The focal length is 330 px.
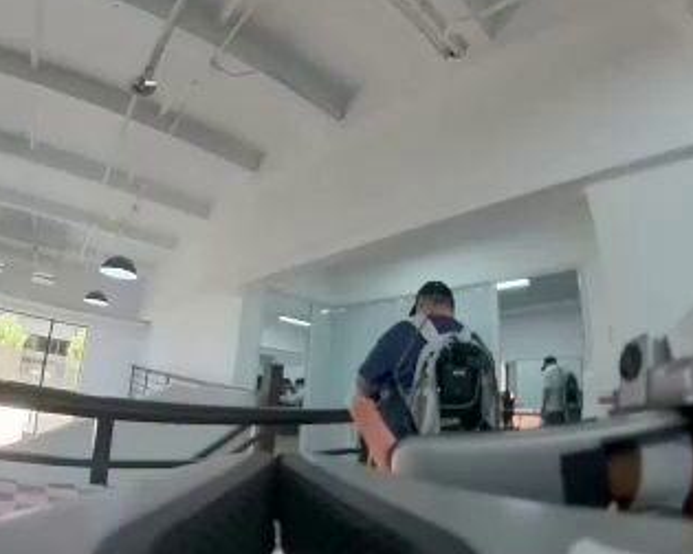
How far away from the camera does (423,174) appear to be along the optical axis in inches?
97.03

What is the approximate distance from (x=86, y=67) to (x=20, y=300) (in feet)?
14.46

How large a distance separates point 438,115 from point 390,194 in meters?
0.72

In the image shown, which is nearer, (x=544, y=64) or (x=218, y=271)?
(x=544, y=64)

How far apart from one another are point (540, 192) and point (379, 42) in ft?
5.55

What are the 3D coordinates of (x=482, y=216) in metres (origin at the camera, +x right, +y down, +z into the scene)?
(0.958, -0.419, 2.317)

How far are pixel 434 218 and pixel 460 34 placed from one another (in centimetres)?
134.5

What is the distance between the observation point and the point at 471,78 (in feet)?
7.56

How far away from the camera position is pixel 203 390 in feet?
8.30

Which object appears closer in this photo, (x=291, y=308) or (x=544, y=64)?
(x=544, y=64)

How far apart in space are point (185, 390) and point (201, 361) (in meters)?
2.06

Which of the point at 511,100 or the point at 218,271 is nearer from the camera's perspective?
the point at 511,100

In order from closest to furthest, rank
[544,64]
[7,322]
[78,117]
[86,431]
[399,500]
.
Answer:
[399,500], [86,431], [544,64], [78,117], [7,322]

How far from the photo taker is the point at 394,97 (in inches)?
109.52

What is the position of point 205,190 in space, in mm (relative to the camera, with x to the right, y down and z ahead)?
(-2023, -1312, 4486)

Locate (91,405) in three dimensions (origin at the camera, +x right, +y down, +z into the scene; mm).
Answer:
(-812, 427, 825)

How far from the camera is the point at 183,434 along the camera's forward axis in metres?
2.34

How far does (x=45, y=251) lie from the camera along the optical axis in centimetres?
440.5

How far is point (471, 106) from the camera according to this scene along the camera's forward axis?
2277 millimetres

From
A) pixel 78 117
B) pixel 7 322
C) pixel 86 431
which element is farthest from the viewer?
pixel 7 322

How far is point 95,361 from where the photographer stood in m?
4.44

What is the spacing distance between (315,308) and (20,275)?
5.37 metres

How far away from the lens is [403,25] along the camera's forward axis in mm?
2273
